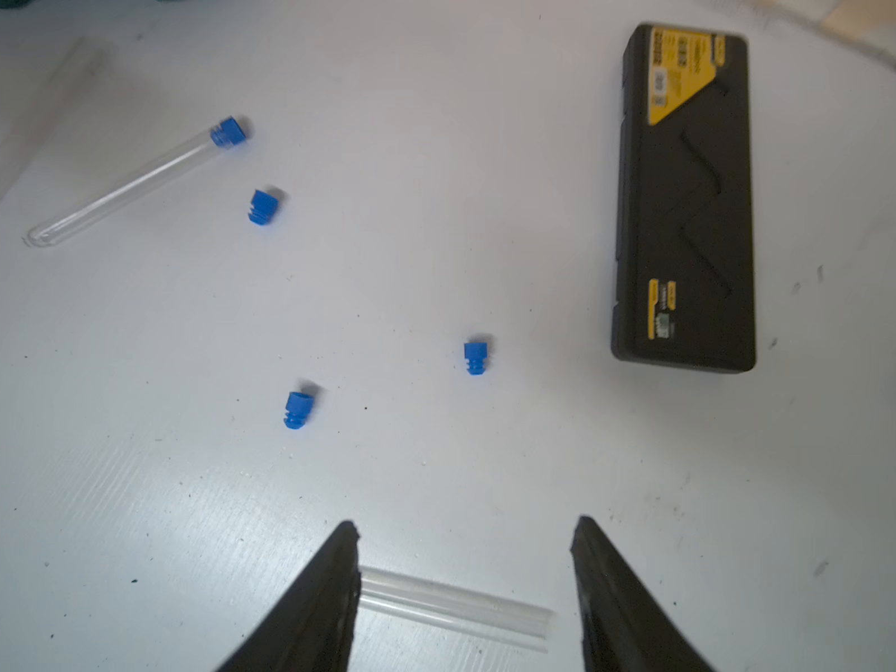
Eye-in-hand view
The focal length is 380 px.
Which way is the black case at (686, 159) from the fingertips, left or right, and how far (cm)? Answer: right: 16.8 cm
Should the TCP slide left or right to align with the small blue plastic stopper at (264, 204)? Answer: left
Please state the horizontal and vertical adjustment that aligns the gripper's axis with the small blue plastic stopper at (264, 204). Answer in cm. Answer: left: 14.5 cm; up: 4.1 cm
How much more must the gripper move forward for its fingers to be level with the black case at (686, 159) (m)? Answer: around 0.244 m
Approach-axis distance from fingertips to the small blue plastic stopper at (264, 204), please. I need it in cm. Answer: around 22.2 cm
